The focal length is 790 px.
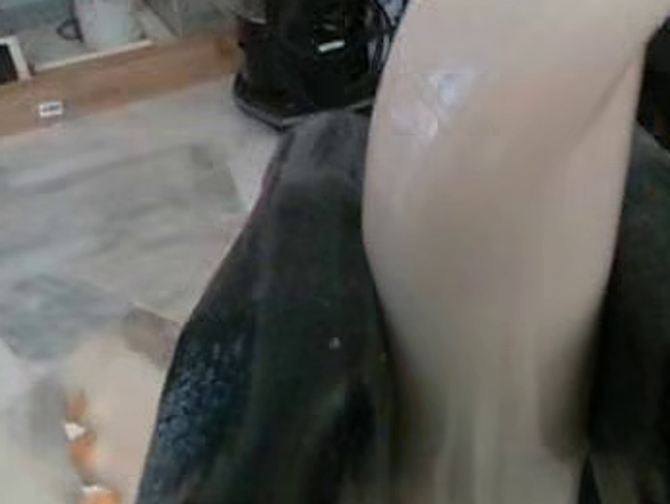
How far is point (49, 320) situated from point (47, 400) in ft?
0.52

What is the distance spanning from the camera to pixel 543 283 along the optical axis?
61 millimetres

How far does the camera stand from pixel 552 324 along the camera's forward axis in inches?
2.49

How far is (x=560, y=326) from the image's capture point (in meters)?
0.06

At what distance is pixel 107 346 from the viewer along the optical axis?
116.9cm

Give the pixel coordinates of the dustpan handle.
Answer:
[529,92]

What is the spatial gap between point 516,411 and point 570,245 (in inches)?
0.67

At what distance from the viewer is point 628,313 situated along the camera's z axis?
6.4cm

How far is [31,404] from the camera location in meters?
1.10

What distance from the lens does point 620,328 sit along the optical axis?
64 mm

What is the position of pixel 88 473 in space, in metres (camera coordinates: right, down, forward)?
(-0.295, 0.263, 1.001)

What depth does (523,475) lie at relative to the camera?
0.07 m

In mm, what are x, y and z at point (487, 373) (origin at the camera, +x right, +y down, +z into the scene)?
(13, 10, 66)

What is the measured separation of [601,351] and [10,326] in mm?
1258
